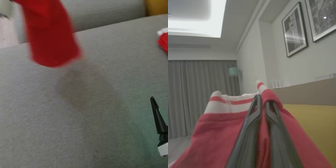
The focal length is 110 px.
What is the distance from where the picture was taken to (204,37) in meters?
2.853

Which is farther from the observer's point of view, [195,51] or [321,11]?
[195,51]

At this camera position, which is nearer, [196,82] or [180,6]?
[180,6]

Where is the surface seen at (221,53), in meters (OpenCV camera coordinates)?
(-0.913, -0.928, 3.612)

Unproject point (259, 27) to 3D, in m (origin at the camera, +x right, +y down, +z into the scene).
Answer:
(0.127, -0.981, 2.021)

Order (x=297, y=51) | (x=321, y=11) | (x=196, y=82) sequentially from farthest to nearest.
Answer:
1. (x=196, y=82)
2. (x=297, y=51)
3. (x=321, y=11)

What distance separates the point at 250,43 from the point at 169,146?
2.682m

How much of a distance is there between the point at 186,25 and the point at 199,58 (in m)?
1.035

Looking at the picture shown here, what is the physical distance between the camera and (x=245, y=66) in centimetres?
289.9

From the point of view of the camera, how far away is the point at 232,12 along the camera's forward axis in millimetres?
2133

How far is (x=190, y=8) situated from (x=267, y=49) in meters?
1.485

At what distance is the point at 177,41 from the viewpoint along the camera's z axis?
9.518 ft

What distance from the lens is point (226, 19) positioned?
231.6cm

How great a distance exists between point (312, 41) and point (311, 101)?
2.407 ft

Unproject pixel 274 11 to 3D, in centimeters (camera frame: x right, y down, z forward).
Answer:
(36.2, -116.7, 184.9)

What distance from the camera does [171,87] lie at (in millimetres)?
3115

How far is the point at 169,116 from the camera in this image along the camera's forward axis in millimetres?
2984

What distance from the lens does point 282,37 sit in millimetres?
1847

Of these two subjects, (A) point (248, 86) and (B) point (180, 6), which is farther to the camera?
(A) point (248, 86)

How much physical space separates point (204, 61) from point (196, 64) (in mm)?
223

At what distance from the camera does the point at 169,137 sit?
113.79 inches

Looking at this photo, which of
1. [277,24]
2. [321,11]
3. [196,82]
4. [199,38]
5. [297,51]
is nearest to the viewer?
[321,11]

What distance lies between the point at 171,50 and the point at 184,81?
887 mm
